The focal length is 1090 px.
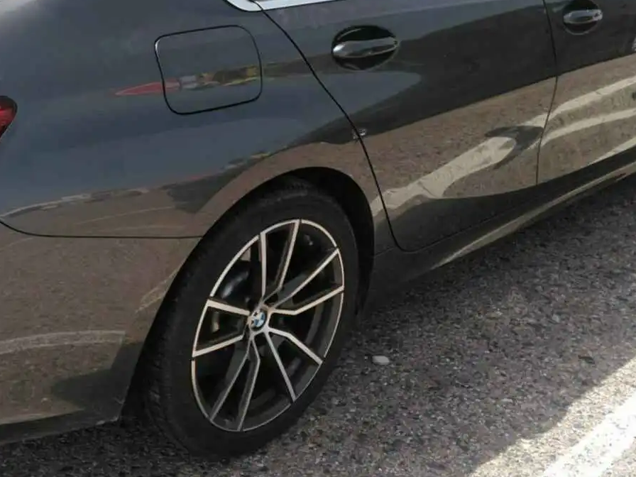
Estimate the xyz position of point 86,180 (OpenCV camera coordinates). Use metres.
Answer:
(-0.49, -0.12, 2.27)

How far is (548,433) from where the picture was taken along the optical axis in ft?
10.7

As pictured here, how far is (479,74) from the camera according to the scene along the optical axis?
333 cm

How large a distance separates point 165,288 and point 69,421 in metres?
0.38

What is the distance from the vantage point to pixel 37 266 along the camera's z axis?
7.40ft

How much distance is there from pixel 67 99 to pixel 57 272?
369 mm

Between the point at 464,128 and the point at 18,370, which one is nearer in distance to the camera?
the point at 18,370

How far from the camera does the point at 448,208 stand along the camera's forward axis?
3.43m

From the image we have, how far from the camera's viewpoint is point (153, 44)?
2.41 m

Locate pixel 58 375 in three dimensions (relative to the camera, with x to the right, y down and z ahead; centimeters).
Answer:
(-58, 31, 243)

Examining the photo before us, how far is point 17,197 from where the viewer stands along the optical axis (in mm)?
2174

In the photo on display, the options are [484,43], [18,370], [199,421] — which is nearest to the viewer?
[18,370]

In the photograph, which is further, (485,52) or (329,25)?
(485,52)

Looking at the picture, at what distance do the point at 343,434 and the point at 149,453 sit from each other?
555 millimetres

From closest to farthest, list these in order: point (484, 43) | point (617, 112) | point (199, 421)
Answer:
point (199, 421) < point (484, 43) < point (617, 112)

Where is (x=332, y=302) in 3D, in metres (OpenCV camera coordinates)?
(0.04, 0.17, 3.08)

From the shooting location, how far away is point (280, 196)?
275cm

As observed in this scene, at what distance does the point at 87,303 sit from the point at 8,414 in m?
0.30

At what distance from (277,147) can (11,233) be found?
0.73 m

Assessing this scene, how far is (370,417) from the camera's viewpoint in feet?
10.7

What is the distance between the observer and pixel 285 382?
9.88ft

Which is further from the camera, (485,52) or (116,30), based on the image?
(485,52)

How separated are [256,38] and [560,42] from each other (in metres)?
1.39
